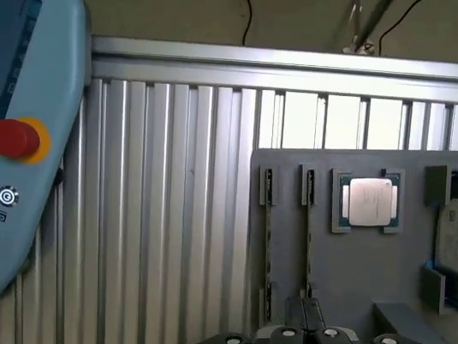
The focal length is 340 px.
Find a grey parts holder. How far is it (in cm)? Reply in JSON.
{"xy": [358, 266], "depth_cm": 31.4}
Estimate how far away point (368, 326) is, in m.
0.32
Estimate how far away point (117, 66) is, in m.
0.30
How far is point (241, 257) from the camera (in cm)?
32.2
